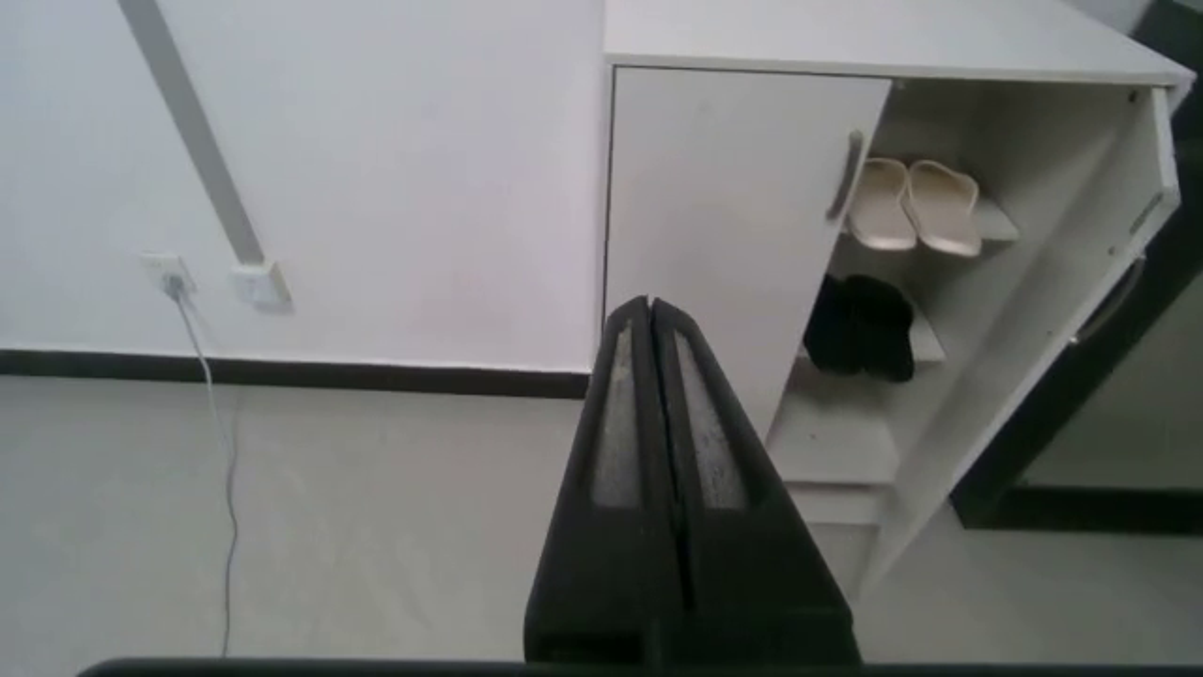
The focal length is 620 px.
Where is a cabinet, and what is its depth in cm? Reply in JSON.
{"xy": [732, 207], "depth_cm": 58.9}
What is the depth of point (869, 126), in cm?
53.2
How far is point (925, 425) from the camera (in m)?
0.868
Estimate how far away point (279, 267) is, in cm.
98.6
